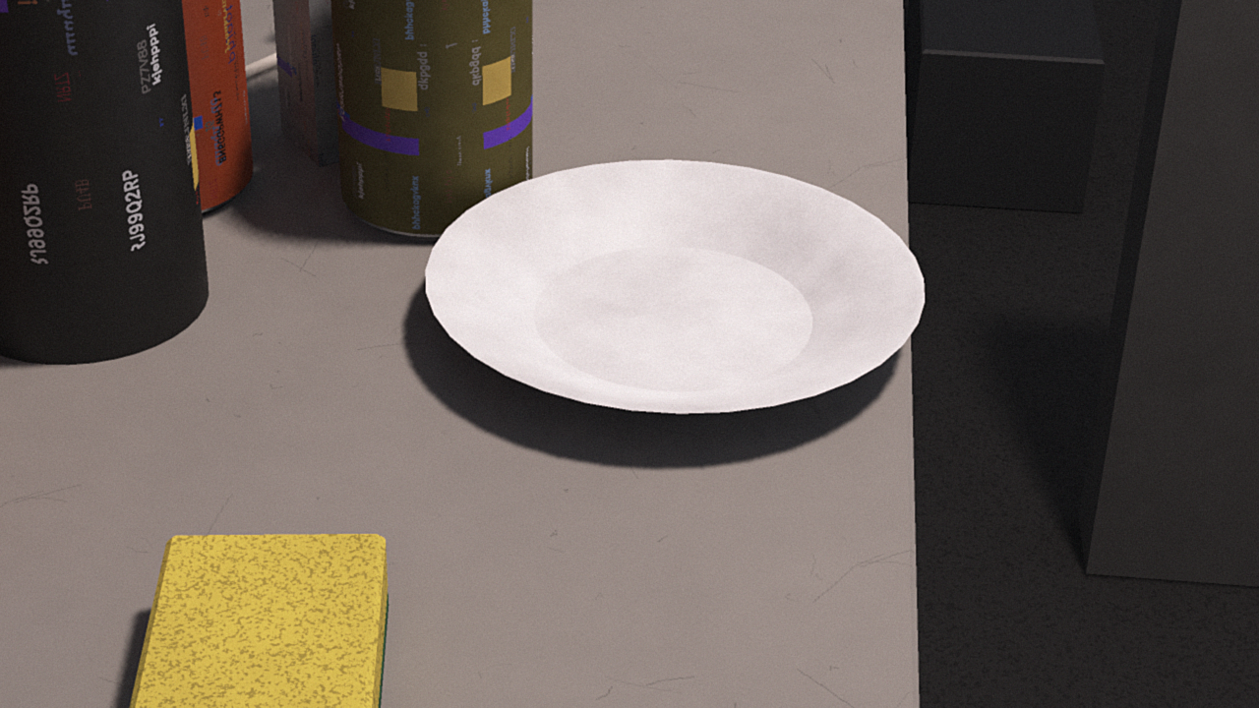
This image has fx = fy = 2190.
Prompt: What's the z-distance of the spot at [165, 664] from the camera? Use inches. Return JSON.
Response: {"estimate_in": 22.8}

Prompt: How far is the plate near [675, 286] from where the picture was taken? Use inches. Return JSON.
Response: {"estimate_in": 31.2}

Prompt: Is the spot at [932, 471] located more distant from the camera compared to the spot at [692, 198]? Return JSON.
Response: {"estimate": true}

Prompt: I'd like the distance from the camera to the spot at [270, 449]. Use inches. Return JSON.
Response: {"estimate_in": 27.9}

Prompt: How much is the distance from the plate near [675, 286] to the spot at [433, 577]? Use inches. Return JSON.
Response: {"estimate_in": 7.2}

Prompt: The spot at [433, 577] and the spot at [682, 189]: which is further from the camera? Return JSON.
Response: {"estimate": "spot at [682, 189]"}

